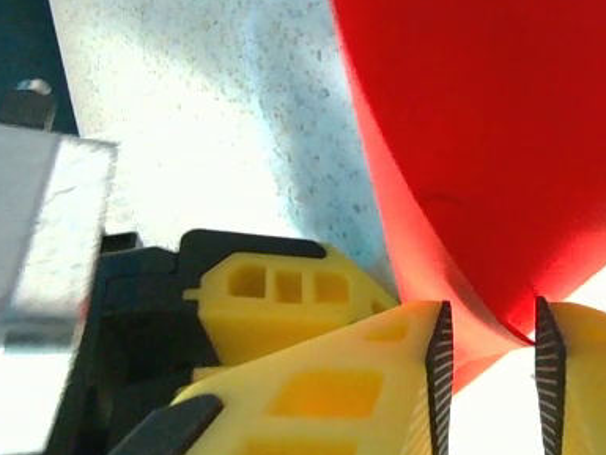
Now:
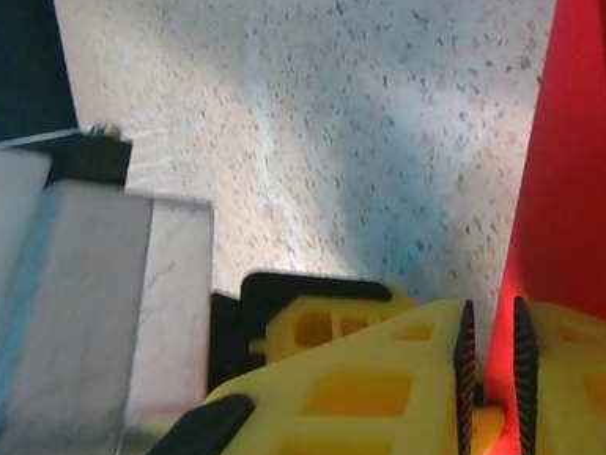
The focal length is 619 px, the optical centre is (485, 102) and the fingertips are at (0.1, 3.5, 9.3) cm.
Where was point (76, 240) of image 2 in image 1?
out of view
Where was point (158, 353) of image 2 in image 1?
[47, 257]
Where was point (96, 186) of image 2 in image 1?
[13, 127]
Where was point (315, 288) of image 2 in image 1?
[251, 245]
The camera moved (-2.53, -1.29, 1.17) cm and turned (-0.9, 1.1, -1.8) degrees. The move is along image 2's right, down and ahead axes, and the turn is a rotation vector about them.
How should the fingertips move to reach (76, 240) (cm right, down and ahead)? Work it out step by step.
Match in image 1: out of view, so can't triangulate
Depth by eye ~ 8.2 cm
Right of the camera = (x - centre x) * depth / focal length = (76 - 485) * 8.2 / 619 = -5.4 cm
Down from the camera = (y - centre y) * depth / focal length = (240 - 102) * 8.2 / 619 = 1.8 cm
Offset = (right, down, depth) - fingertips = (-5.4, 1.8, 8.2) - (0.1, 3.5, 9.3) = (-5.5, -1.7, -1.1) cm
Between the fingers? no
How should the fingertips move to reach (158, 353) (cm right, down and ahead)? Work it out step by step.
Match in image 1: (47, 257)
Lens distortion: small
Without the rotation = (47, 257) rotated by (0.9, -1.1, 1.8) degrees = (26, 235)
Parallax in x = 26 - 158 = -132 px
Pixels from centre = 26 - 485 = -459 px
Depth = (focal length * move right - pixels from centre * move ahead) / parallax = (619 * (-2.53) - (-459) * 1.17) / (-132) = (-1566.07 - (-537.03)) / (-132) = -1029.04 / (-132) = 7.8 cm
Right of the camera = (x - centre x) * depth / focal length = (158 - 485) * 7.8 / 619 = -4.1 cm
Down from the camera = (y - centre y) * depth / focal length = (353 - 102) * 7.8 / 619 = 3.2 cm
Offset = (right, down, depth) - fingertips = (-4.1, 3.2, 7.8) - (0.1, 3.5, 9.3) = (-4.2, -0.3, -1.5) cm
Between the fingers? maybe
